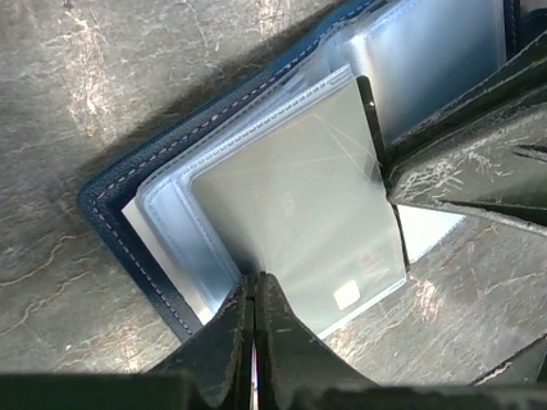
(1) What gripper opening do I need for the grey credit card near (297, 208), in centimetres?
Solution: 5.2 centimetres
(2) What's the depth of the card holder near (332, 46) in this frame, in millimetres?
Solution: 133 millimetres
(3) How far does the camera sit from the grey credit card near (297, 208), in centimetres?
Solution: 14.5 centimetres
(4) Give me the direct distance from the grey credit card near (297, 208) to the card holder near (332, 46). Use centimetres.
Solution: 4.5 centimetres
